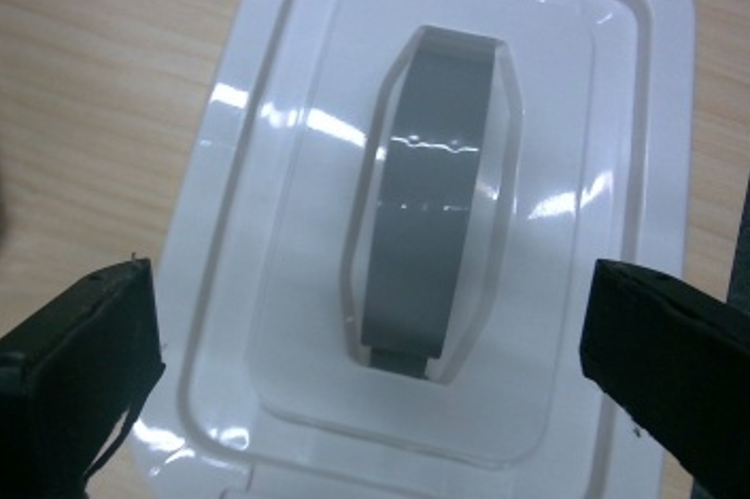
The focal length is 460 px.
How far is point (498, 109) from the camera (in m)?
0.173
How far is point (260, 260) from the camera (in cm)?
15.7
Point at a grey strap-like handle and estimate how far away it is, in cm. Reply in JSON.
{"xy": [432, 202], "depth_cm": 12.3}
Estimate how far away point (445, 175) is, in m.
0.124
